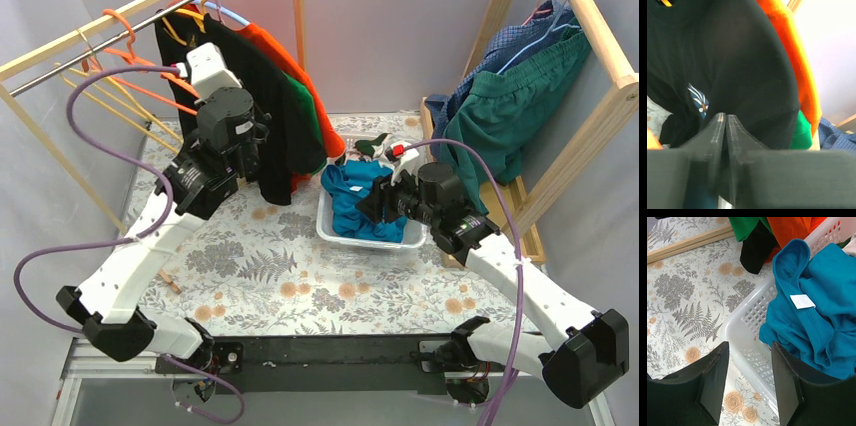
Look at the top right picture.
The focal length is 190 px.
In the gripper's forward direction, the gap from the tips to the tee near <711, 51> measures 98 mm.
